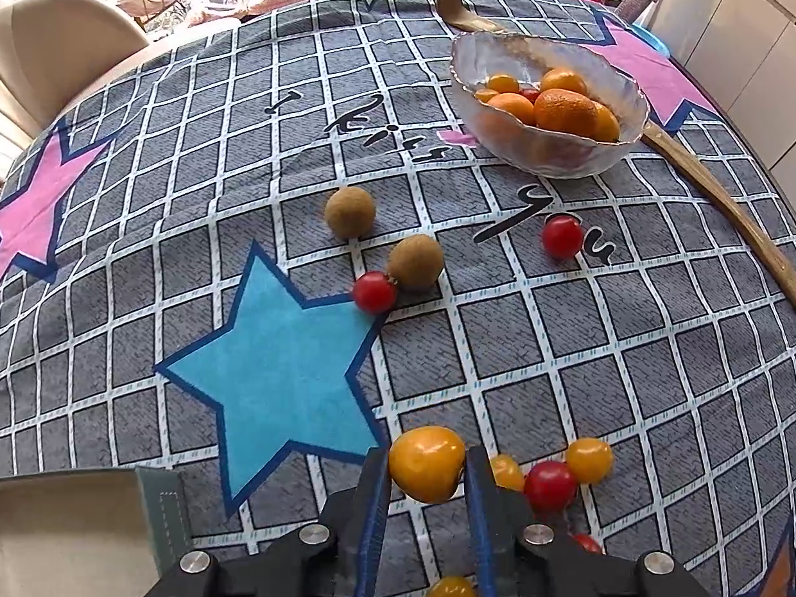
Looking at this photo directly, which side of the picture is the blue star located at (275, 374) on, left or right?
left
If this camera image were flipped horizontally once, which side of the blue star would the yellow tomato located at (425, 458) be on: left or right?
left
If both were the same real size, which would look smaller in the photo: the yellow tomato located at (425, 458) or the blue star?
the blue star
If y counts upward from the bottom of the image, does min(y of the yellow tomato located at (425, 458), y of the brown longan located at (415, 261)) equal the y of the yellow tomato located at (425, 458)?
yes
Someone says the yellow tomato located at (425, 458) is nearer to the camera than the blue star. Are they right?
yes
